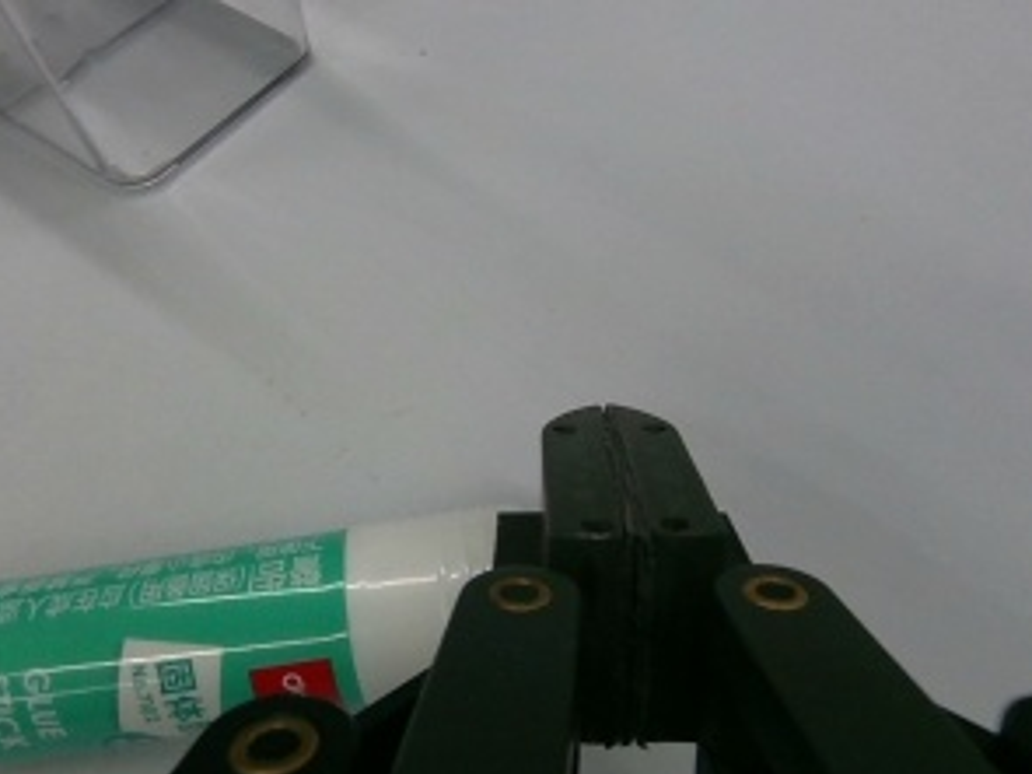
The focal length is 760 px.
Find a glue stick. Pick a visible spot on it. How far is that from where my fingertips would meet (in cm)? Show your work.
Where the fingertips would meet: pixel (597, 464), depth: about 11.2 cm
Glue stick: pixel (92, 656), depth: about 9.4 cm
Ahead = object depth - fingertip depth = 9.4 - 11.2 = -1.8 cm
Right of the fingertips: about -6.4 cm
Down from the fingertips: about 2.3 cm
Straight-line distance = sqrt(ahead^2 + right^2 + down^2) = sqrt((-1.8)^2 + (-6.4)^2 + 2.3^2) = 7.0 cm
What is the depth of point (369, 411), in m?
0.140
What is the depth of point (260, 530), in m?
0.129
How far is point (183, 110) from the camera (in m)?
0.173
